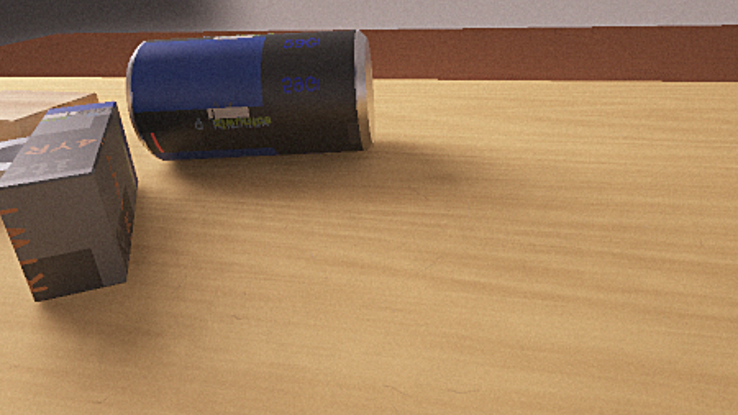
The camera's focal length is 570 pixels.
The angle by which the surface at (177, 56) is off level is 33 deg.
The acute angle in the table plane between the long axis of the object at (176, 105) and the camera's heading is 85 deg.
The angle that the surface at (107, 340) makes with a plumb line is 90 deg.
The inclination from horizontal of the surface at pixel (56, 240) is 90 deg.
